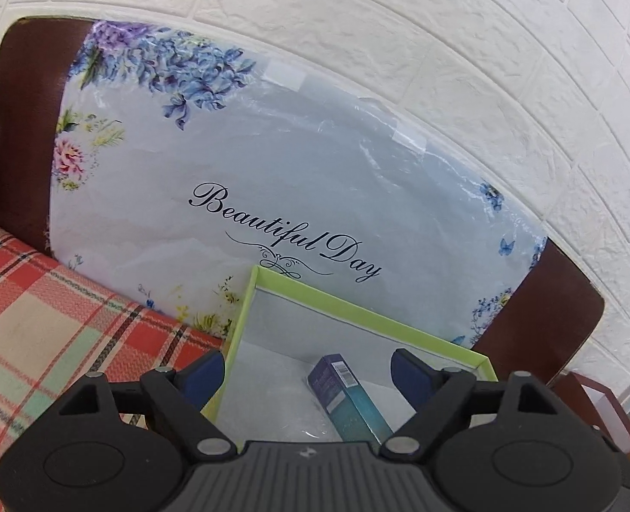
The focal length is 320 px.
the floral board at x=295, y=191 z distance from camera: 0.246 metres.
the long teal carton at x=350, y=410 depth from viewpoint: 0.252 metres.
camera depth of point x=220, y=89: 0.209 metres.
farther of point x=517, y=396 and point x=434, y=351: Point x=434, y=351.
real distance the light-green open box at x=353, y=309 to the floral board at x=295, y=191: 0.116 metres.
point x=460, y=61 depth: 0.217 metres.
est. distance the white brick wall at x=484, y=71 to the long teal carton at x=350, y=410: 0.323 metres.
